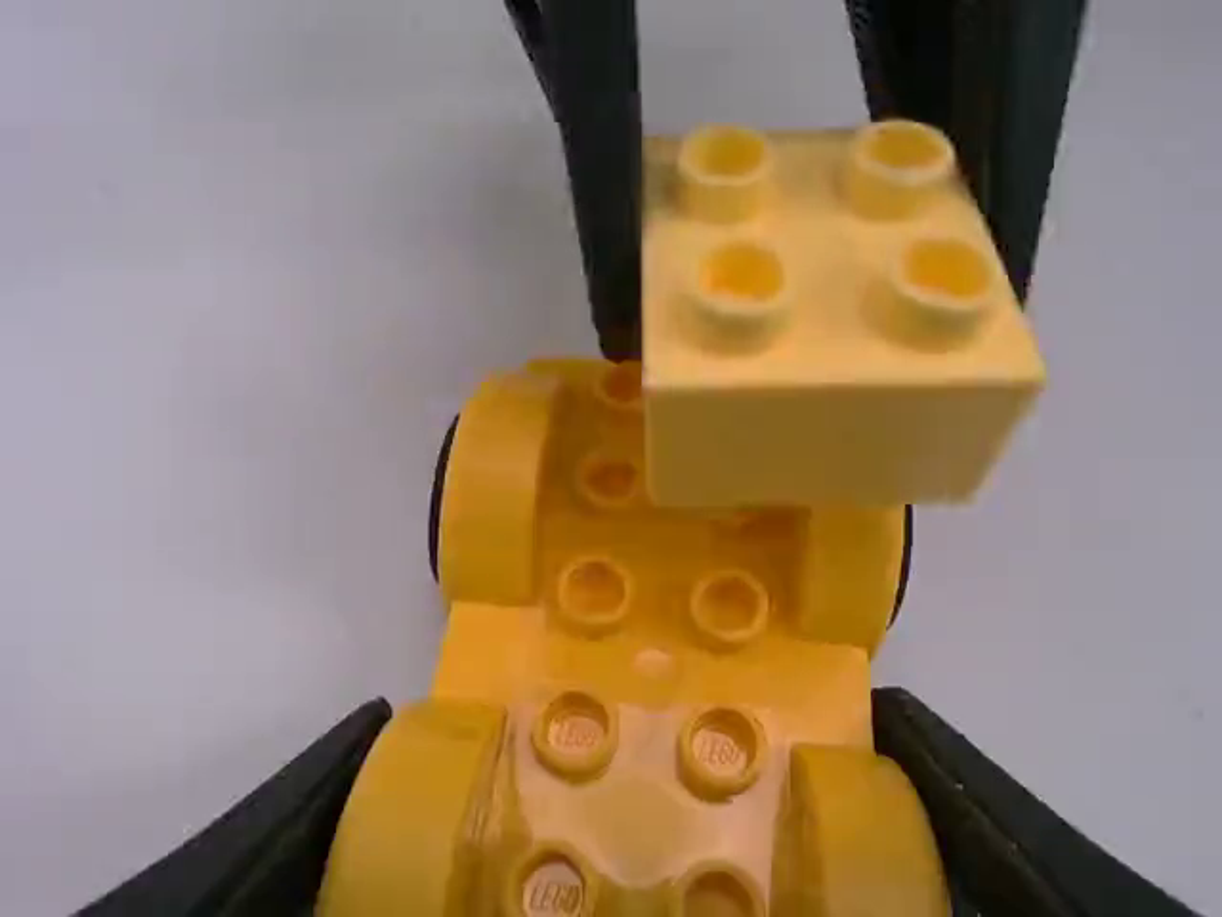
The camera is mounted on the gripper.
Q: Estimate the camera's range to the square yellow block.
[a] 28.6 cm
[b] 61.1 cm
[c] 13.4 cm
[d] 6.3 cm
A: [d] 6.3 cm
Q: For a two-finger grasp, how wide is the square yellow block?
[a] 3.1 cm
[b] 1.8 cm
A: [a] 3.1 cm
